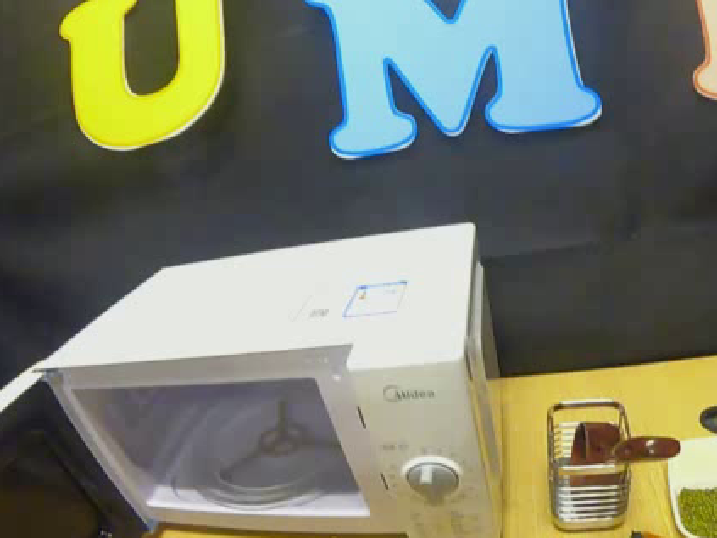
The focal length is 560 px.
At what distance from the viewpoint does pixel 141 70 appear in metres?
0.711

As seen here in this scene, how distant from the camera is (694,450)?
0.455m

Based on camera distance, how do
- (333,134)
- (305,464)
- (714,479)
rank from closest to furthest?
(714,479)
(305,464)
(333,134)

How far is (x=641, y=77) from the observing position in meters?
0.583

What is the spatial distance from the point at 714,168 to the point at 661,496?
47.4 centimetres

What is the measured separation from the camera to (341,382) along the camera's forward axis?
1.360 ft

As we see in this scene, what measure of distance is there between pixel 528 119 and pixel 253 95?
0.362 metres

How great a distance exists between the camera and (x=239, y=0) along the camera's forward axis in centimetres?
65.9

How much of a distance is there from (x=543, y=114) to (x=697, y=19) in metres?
0.267

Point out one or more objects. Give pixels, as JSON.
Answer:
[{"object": "microwave", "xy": [344, 377]}, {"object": "wire utensil holder", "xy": [589, 489]}]

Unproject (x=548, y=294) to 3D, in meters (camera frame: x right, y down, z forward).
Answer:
(0.252, 0.037, 0.690)

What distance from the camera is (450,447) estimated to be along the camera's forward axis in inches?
14.82

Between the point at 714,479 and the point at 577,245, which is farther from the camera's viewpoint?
the point at 577,245

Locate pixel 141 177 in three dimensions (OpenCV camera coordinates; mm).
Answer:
(-328, -157, 758)

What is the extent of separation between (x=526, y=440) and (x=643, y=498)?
17.5 centimetres

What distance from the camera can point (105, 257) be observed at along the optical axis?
80.8 cm

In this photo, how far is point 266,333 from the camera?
0.455 m
